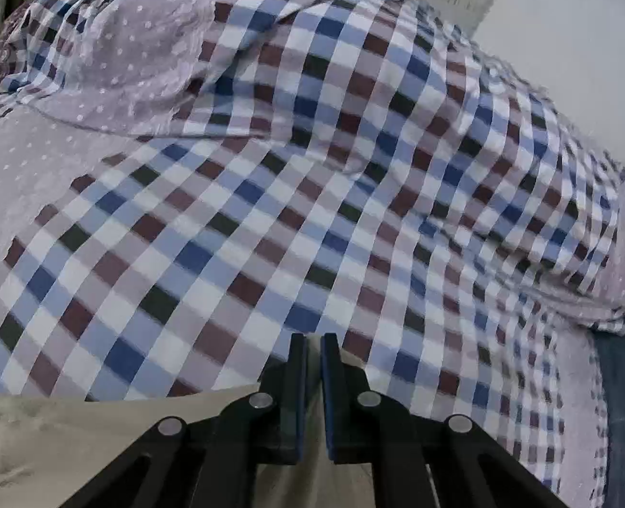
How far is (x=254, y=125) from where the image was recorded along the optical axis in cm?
31.3

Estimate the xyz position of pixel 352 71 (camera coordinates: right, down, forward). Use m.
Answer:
(0.040, -0.184, 0.255)

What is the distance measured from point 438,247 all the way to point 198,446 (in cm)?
34.6

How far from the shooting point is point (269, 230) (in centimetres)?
26.7

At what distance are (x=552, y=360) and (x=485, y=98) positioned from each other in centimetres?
41.1

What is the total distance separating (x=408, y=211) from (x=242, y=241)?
211 millimetres

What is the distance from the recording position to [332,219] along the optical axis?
305 mm

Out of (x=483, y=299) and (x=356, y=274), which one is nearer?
(x=356, y=274)

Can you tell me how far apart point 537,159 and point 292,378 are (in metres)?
0.380

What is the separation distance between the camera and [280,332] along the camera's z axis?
215mm

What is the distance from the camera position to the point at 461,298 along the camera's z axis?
31.0cm

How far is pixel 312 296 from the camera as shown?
244 mm

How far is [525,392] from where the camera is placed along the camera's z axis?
27.9cm

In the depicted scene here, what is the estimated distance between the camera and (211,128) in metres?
0.300

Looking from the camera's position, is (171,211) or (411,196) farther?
(411,196)

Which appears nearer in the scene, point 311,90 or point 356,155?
point 311,90

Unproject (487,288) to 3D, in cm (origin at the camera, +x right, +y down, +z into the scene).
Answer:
(23.3, 4.4, 34.3)

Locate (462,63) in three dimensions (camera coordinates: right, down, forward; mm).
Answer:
(181, -234, 270)

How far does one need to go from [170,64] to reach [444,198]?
14.52 inches

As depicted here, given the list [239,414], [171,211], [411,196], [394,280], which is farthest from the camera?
[411,196]

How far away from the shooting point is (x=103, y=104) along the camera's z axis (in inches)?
10.42

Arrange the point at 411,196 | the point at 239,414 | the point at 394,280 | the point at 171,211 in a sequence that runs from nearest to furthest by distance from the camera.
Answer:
the point at 239,414 < the point at 171,211 < the point at 394,280 < the point at 411,196

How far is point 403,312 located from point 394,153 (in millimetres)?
176
